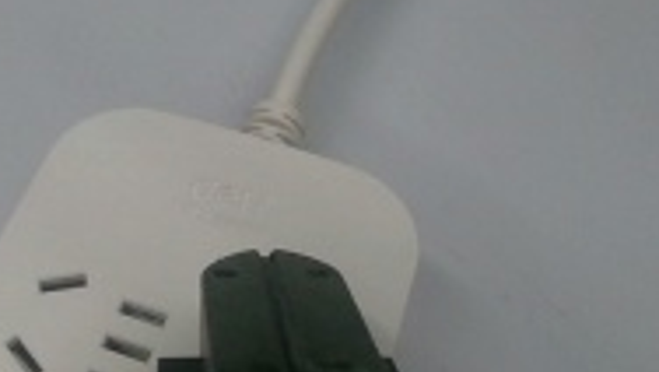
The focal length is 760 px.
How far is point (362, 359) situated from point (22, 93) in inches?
5.30

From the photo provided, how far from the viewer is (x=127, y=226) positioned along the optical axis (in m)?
0.12

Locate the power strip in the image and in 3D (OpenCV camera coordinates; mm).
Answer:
(71, 303), at (-41, 18, 115)

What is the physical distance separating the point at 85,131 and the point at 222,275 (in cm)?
5.7

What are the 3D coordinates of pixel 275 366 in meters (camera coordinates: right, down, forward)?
(-0.005, 0.018, 0.074)

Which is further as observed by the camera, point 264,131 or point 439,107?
point 439,107

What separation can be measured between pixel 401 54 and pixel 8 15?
101 millimetres

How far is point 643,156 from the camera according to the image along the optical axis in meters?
0.19

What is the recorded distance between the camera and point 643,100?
20.3 centimetres

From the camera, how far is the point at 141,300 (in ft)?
0.39

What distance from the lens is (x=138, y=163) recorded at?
0.434ft

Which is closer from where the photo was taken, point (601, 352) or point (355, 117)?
point (601, 352)

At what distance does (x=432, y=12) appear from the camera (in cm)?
21.1

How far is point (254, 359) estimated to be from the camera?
74 mm

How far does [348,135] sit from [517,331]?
0.189 feet

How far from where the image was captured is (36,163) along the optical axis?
0.17m

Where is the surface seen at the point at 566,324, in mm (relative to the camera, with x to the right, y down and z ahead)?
(47, 28, 163)
